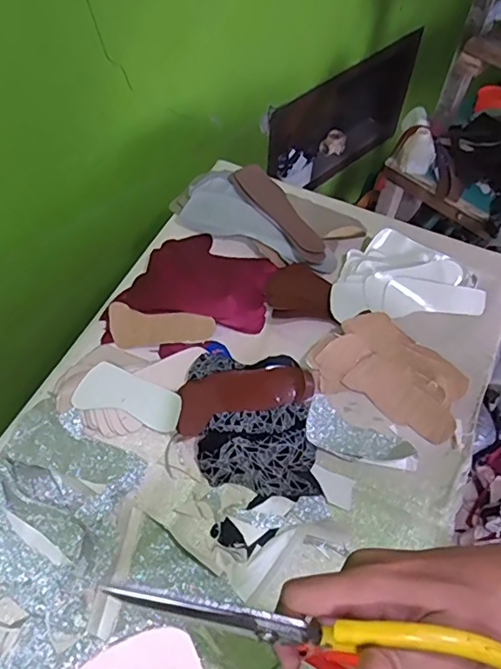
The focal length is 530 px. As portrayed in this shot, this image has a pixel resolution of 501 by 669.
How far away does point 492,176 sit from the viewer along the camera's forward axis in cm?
116.9

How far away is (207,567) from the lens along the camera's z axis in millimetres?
655

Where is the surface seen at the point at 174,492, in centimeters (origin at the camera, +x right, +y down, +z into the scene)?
(-10.2, 21.1, 70.7)

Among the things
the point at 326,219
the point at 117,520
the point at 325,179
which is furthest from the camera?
the point at 325,179

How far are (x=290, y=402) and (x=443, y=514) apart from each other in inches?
9.84

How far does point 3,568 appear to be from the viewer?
2.104 feet

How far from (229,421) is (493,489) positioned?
42.44 inches

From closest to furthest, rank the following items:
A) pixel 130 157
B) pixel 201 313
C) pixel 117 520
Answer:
1. pixel 117 520
2. pixel 201 313
3. pixel 130 157

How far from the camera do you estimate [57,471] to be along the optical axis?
0.709 meters

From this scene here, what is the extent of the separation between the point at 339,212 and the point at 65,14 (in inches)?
22.18

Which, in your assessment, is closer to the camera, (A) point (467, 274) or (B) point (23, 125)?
(A) point (467, 274)

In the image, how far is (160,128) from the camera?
3.761ft

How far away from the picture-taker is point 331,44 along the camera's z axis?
130.2 cm

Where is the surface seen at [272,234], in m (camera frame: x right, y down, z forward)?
(0.039, -0.173, 0.919)

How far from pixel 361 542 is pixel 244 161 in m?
1.012

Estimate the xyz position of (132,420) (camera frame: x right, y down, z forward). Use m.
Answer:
(-0.168, 0.122, 0.753)

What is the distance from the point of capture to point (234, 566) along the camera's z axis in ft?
2.157

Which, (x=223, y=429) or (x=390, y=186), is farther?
(x=390, y=186)

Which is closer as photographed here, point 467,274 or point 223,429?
point 223,429

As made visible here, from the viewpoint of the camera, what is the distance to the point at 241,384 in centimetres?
75.7

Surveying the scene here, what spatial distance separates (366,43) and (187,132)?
56.5 centimetres

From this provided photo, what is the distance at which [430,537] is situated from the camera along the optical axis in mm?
692

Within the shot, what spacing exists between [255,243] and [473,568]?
2.294 feet
